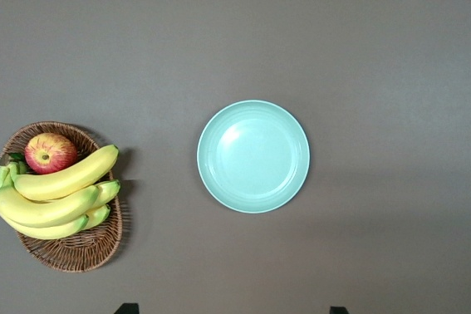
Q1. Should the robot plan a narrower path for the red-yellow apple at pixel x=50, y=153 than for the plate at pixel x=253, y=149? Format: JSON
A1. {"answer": "yes"}

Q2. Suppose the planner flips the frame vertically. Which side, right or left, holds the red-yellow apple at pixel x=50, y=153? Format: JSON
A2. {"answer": "left"}

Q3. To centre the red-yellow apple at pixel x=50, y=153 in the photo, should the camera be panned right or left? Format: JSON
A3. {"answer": "left"}

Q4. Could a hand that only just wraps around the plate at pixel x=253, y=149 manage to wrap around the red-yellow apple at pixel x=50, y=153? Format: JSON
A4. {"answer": "yes"}

